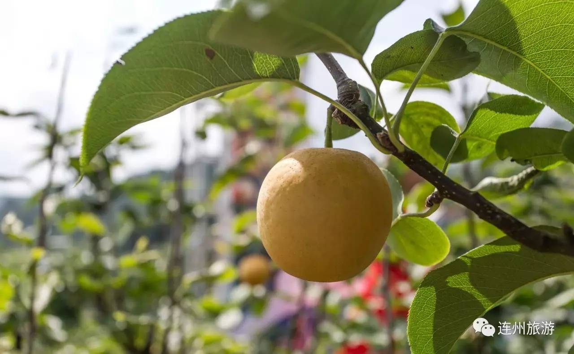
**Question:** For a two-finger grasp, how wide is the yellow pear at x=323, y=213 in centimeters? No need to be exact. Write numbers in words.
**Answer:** Eight centimetres

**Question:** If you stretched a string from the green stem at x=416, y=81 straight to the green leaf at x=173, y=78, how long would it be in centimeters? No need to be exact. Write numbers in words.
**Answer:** Thirteen centimetres

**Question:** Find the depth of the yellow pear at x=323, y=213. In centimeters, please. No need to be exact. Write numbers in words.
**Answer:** Thirty-six centimetres

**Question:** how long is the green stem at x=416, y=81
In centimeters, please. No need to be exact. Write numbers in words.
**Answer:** Six centimetres

